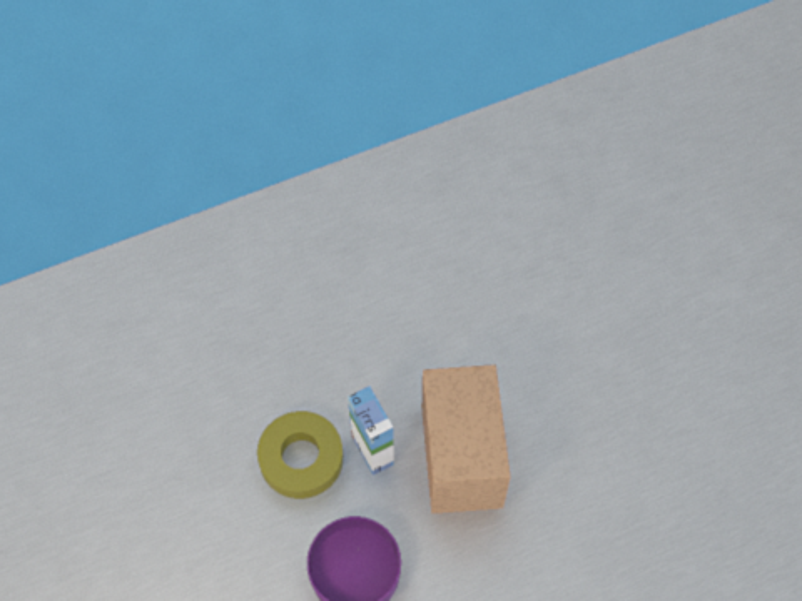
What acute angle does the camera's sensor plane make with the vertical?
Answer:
Approximately 62°
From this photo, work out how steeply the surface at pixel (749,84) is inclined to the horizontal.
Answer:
Approximately 0°
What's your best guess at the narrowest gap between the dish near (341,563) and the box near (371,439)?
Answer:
Approximately 1.7 inches
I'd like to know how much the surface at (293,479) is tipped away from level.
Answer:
Approximately 1°
